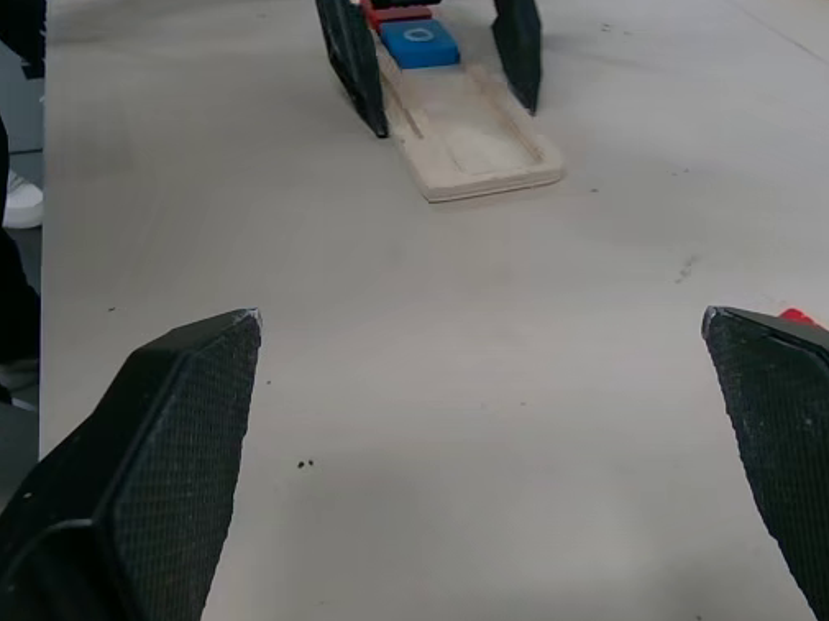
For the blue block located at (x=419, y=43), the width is 3.3 centimeters.
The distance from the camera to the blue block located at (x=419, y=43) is 30.4 centimeters.
